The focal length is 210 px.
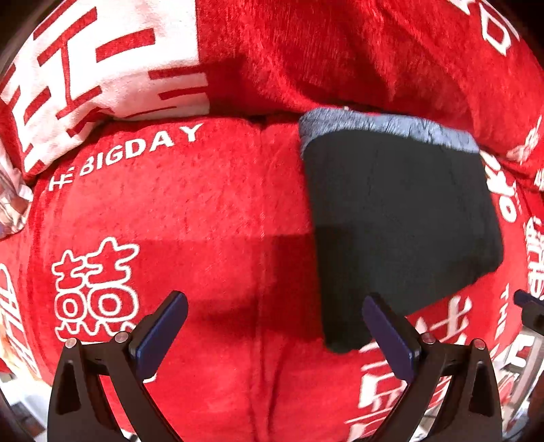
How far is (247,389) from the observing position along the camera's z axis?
184mm

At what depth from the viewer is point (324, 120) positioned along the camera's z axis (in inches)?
7.30

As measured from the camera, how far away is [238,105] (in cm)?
22.8

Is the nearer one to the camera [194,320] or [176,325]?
[176,325]

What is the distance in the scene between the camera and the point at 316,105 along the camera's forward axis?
0.243 m

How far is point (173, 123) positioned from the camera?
0.755 ft

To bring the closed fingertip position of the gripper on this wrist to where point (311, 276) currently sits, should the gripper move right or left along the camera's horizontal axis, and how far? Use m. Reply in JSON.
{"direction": "right", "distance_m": 0.040}

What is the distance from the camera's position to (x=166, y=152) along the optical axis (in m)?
0.224

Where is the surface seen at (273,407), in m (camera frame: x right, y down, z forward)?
(0.001, 0.205, 0.180)

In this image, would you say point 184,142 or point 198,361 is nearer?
point 198,361

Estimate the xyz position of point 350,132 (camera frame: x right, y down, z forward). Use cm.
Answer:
(7.5, -9.6, 17.7)

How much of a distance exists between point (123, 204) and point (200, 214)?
10.1cm

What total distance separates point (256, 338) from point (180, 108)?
0.950 feet

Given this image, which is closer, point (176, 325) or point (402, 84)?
point (176, 325)

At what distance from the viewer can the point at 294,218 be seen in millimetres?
227

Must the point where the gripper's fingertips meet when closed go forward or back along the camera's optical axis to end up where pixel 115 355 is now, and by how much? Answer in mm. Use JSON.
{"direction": "back", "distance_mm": 79}

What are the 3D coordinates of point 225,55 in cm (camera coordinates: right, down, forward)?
(-4.5, -16.6, 14.2)

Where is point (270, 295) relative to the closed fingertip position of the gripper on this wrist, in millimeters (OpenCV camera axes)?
(-3, 32, 78)

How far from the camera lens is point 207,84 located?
179mm

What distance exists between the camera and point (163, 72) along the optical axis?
0.463 feet

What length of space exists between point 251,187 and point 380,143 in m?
0.151

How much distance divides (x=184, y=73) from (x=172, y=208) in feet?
0.487

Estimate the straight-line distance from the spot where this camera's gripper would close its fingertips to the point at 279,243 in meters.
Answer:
0.094

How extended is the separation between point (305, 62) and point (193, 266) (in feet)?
0.845

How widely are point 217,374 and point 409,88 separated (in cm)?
41.7
